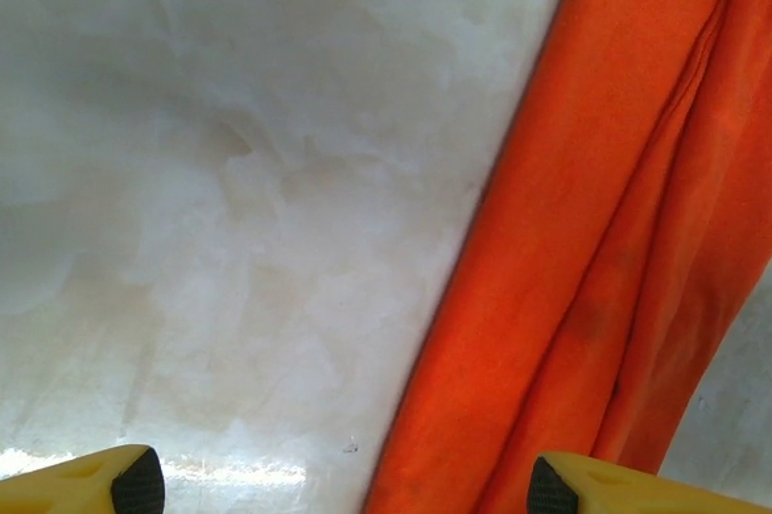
Am I to the right of the orange cloth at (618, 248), meaning I should slide left? Yes or no?
Answer: no
Robot, how far forward along the gripper's axis is the orange cloth from your fingertips? A rough figure will do. Use a full sentence.
Answer: The axial distance from the jaws to the orange cloth is 131 millimeters.
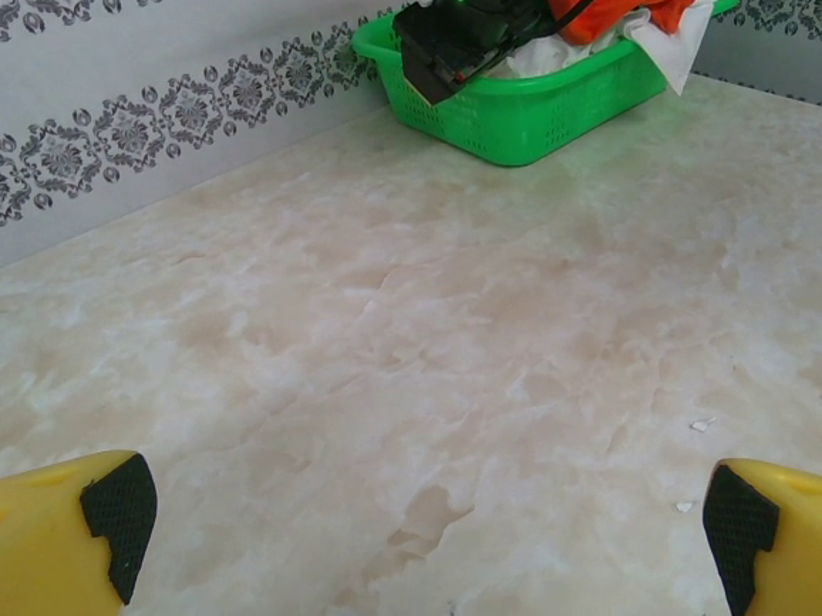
Am I to the right of the green basket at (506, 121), meaning I should slide left? Yes or no?
Answer: no
Robot, how far forward along the gripper's axis is the green basket from your fingertips? A rough figure will do. Use a full sentence.
Answer: The axial distance from the jaws to the green basket is 439 millimeters.
